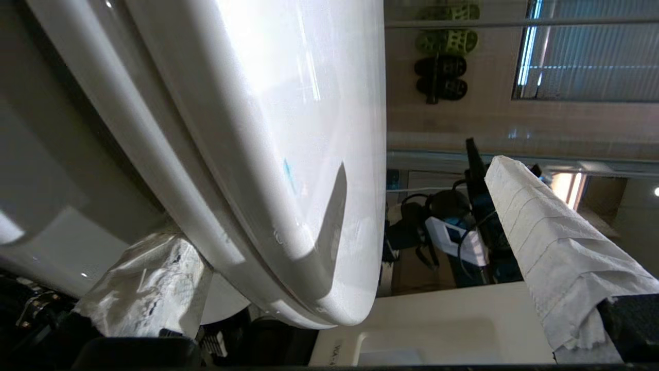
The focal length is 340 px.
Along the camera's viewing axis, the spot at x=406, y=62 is 149.5 centimeters out.
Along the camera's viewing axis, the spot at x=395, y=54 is 150.0 centimeters out.
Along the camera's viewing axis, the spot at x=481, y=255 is 58.3 centimeters out.
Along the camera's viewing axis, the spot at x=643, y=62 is 129.5 centimeters out.
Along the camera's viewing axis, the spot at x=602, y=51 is 131.7 centimeters out.
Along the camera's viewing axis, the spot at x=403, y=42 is 147.3 centimeters out.
